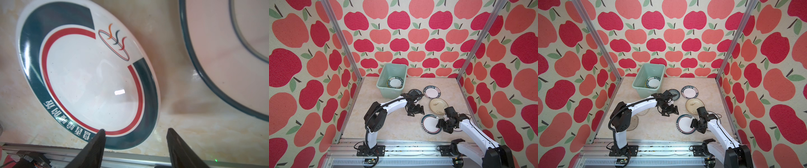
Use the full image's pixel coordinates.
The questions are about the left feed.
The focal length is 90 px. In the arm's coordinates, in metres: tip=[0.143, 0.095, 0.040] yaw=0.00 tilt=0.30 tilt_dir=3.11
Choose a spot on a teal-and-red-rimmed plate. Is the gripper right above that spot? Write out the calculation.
Teal-and-red-rimmed plate: at (93, 76)
Spot straight below the gripper: (139, 119)
Offset right in the image ≈ -0.055 m
Offset up in the image ≈ 0.044 m
Image right, in the arm's axes = (cos(yaw), sin(yaw)) = (cos(0.00), sin(0.00)) = (1.000, 0.000)
Image up, in the arm's axes = (-sin(yaw), cos(yaw)) = (0.000, 1.000)
Move = offset right * image right + offset up * image up = -0.055 * (1.000, 0.000) + 0.044 * (0.000, 1.000) = (-0.055, 0.044) m
Target = tip + move = (0.143, 0.095) + (-0.055, 0.044) = (0.088, 0.139) m
Distance to move = sqrt((-0.055)^2 + 0.044^2) = 0.070 m
Lined up (within 0.02 m)? 0.070 >= 0.02, so no
